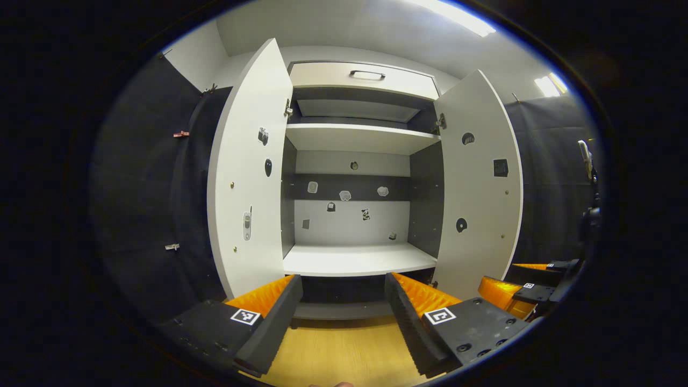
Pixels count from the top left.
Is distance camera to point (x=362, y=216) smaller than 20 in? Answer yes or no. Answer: No
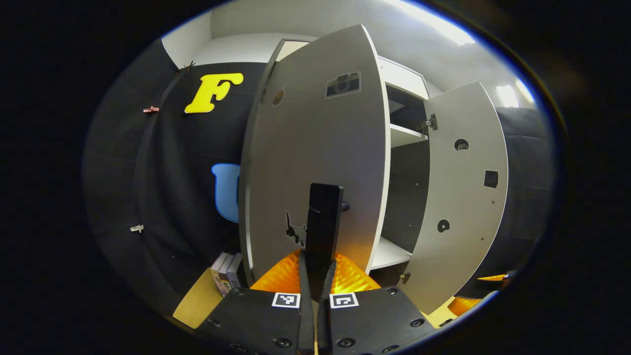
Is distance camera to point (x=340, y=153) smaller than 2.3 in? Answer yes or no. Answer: No
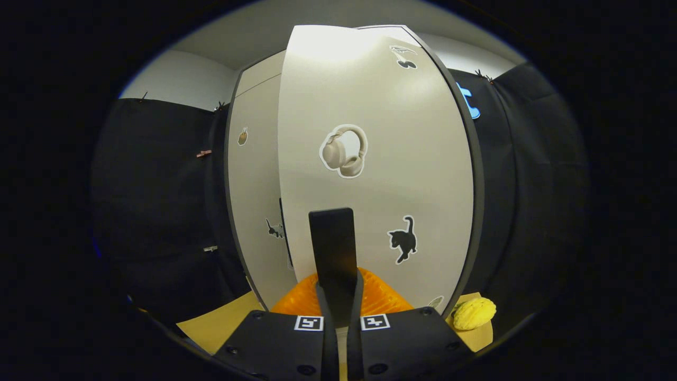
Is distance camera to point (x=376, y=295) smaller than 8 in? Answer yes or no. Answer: Yes
